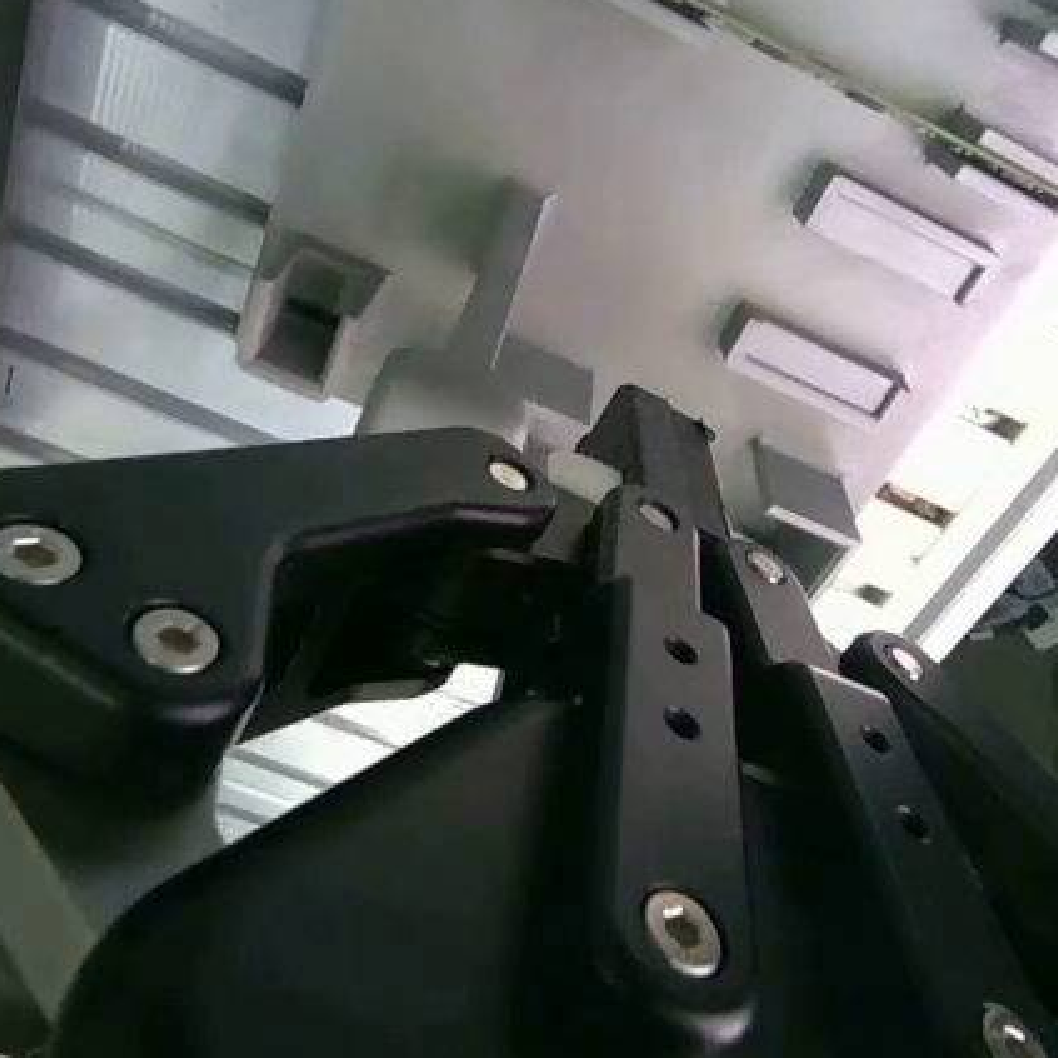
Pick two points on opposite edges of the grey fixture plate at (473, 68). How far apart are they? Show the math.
Real span ≈ 21.7 cm
Edge pixels: (325, 49), (1036, 262)
Span in the image = √((1036 - 325)² + (262 - 49)²) = 742 px
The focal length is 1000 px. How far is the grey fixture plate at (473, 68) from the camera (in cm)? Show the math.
Depth = focal length × real span / span in the image = 1000 × 21.7 / 742 = 29.2 cm
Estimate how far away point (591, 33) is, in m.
0.270
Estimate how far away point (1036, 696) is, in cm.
147.2
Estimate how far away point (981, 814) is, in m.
0.106
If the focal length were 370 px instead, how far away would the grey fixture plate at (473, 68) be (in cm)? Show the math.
Depth = focal length × real span / span in the image = 370 × 21.7 / 742 = 10.8 cm
